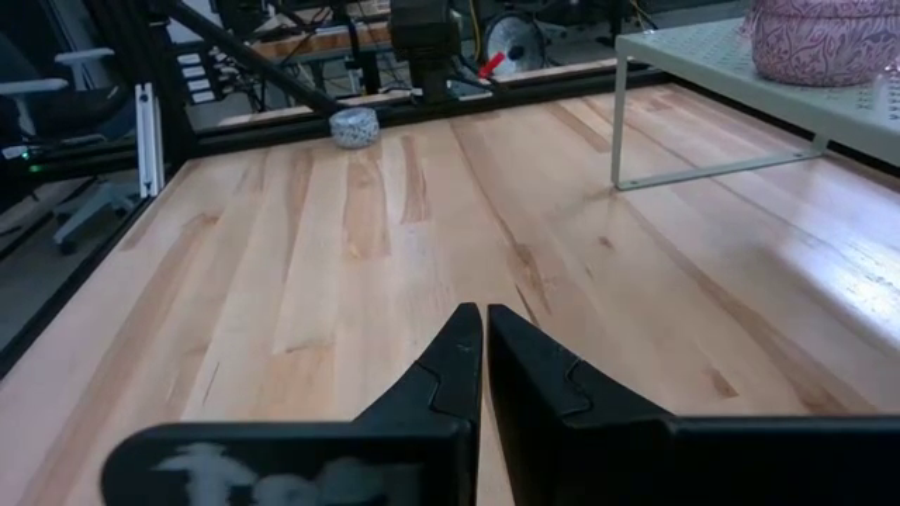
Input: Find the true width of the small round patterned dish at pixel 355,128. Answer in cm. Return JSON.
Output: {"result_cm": 6.0}
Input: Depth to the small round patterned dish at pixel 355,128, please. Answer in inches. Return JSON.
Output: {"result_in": 23.2}
